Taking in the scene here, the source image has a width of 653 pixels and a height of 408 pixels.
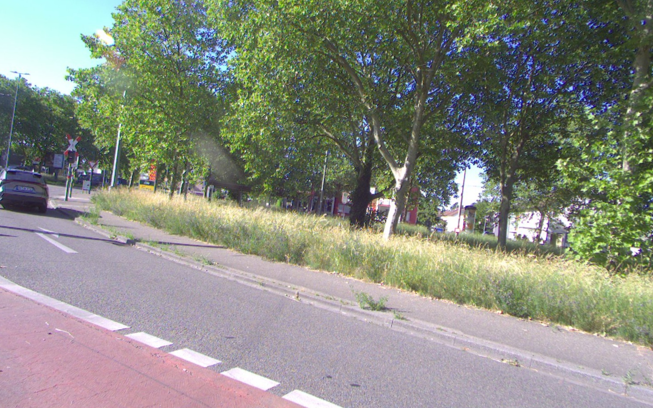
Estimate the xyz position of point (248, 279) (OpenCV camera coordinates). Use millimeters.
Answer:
(-1609, 1501, 9060)

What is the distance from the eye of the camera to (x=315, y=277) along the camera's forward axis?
32.8 feet

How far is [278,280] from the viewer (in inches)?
358

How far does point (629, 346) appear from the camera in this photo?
690 centimetres

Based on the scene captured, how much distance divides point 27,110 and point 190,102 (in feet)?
222

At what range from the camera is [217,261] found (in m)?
10.7

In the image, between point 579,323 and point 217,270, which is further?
point 217,270

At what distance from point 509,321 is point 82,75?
22.5 metres

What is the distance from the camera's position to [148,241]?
1231 cm

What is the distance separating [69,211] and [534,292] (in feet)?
64.7

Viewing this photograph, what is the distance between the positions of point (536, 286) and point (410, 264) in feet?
8.37

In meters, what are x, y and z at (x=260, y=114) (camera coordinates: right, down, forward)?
(-2.54, -3.27, 16.95)

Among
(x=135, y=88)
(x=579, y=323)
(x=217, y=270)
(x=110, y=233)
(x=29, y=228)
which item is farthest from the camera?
(x=135, y=88)

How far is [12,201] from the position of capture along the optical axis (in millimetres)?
16695

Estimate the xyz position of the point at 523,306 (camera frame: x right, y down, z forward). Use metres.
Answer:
(3.59, 1.81, 8.20)

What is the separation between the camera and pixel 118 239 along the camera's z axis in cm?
1335

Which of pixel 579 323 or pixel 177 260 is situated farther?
pixel 177 260

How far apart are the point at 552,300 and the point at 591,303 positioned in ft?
2.24

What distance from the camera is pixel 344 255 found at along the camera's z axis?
10621mm

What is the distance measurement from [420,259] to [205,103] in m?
21.7

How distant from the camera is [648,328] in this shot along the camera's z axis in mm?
6679

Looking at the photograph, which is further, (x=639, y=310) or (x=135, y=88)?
(x=135, y=88)

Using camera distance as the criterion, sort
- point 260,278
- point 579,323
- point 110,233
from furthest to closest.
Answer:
point 110,233, point 260,278, point 579,323
